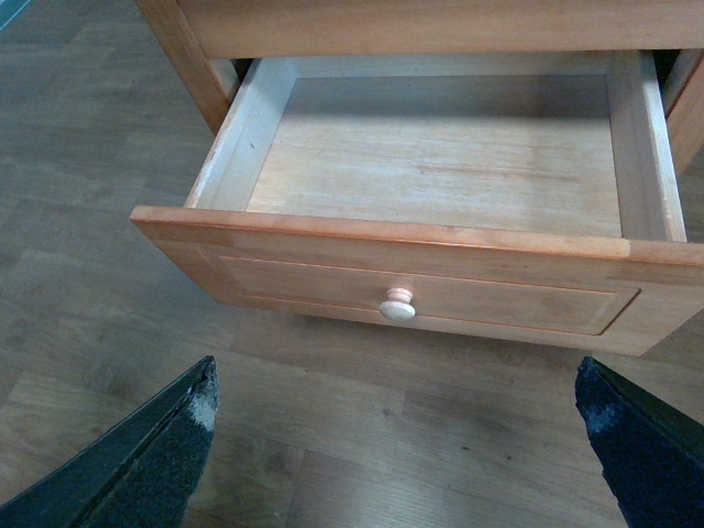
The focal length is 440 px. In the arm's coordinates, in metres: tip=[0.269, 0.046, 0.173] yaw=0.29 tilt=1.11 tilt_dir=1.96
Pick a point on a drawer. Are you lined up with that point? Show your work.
Drawer: pixel (440, 166)
Where the gripper would land if lowered vertically: (436, 518)
Offset right in the image ≈ 0.036 m
Offset up in the image ≈ 0.267 m
Image right, in the arm's axes = (cos(yaw), sin(yaw)) = (cos(0.29), sin(0.29)) = (0.958, 0.286)
Image up, in the arm's axes = (-sin(yaw), cos(yaw)) = (-0.286, 0.958)
Move = offset right · image right + offset up · image up = 0.036 · (0.958, 0.286) + 0.267 · (-0.286, 0.958) = (-0.042, 0.266) m
Goal = tip + move = (0.269, 0.046) + (-0.042, 0.266) = (0.227, 0.312) m
Distance to move = √((-0.042)² + 0.266²) = 0.269 m
Lined up (within 0.02 m)? 0.269 ≥ 0.02, so no
